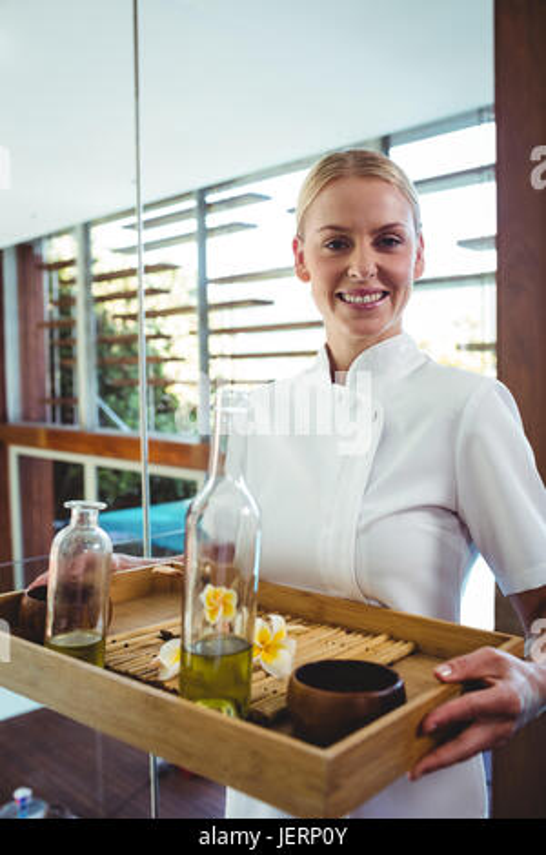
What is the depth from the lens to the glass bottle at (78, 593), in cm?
84.6
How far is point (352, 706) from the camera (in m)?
0.640
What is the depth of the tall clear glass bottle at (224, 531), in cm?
74.0
